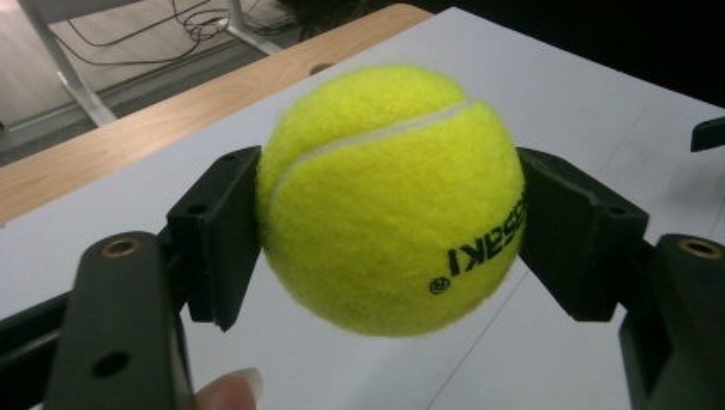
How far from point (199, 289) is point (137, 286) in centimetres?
1.7

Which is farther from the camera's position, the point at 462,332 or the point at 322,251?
the point at 462,332

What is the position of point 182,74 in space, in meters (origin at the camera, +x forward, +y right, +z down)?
(1.655, -0.808, -0.587)

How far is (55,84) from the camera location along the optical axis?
1.550 metres

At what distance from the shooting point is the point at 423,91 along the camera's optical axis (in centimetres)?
8.5

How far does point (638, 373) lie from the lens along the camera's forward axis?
6.9 centimetres

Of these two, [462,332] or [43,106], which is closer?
[462,332]

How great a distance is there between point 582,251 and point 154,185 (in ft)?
1.022

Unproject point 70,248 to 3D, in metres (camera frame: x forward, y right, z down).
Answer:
(0.259, -0.205, 0.031)

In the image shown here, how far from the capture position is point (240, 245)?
90 mm

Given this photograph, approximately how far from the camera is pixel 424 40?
49.5 cm

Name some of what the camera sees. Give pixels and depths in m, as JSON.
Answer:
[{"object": "tennis ball", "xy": [392, 199], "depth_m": 0.078}]

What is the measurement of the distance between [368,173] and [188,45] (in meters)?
2.092

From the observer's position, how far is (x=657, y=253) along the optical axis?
0.235 feet

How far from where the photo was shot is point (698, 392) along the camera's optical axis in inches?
2.03

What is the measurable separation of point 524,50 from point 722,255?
497mm

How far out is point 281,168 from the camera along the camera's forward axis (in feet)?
0.291
